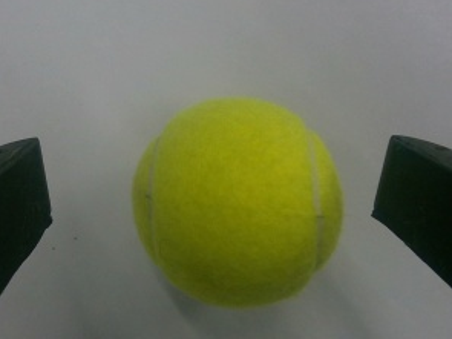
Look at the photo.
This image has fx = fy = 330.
Prompt: I'm wondering whether the yellow tennis ball is less wide than 14 centimeters. True or false?
Response: true

Prompt: For this image, determine the depth of the yellow tennis ball. Tell me briefly.
Response: Its depth is about 8.0 centimeters.

